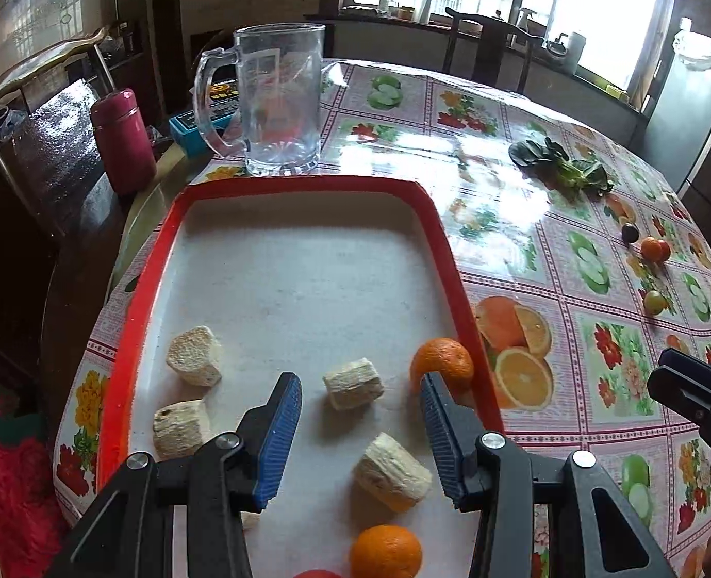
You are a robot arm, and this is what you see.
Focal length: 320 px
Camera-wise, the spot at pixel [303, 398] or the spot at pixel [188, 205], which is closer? The spot at pixel [303, 398]
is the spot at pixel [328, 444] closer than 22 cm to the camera Yes
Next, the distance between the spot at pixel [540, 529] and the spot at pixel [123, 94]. 55.3 cm
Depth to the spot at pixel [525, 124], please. 40.9 cm
